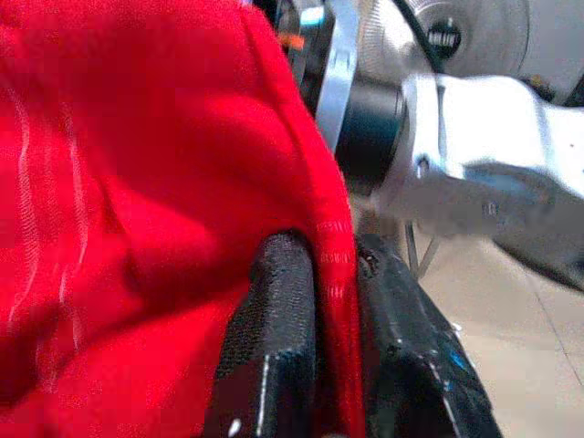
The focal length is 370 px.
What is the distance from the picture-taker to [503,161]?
0.125 meters

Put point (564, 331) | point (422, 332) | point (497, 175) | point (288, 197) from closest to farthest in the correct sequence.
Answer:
point (422, 332) → point (288, 197) → point (497, 175) → point (564, 331)

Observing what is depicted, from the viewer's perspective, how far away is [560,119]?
0.137 meters

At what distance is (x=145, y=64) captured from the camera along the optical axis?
0.305 ft

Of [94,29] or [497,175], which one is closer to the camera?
[94,29]

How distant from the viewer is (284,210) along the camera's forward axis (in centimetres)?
8.8

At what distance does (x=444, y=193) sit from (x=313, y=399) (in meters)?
0.098

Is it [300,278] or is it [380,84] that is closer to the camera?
[300,278]

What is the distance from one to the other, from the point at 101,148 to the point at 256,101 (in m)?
0.051

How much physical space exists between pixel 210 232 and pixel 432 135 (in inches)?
3.27

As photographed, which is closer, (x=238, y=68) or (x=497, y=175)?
(x=238, y=68)

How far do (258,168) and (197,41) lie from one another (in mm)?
33

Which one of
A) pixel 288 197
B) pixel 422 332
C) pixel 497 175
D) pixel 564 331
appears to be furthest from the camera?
pixel 564 331

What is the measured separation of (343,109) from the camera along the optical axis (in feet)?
0.420

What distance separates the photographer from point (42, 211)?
0.106 metres

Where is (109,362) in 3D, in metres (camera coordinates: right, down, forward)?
(-0.050, 0.039, 0.099)

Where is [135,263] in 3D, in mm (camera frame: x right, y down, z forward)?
(-44, 12, 102)

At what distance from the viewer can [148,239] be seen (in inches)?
3.95

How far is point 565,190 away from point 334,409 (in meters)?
0.114

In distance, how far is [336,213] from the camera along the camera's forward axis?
2.99 inches

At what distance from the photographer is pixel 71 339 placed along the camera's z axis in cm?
10.3

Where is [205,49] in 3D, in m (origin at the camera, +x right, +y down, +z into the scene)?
(-0.021, -0.040, 0.087)

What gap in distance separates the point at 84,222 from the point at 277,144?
0.211ft
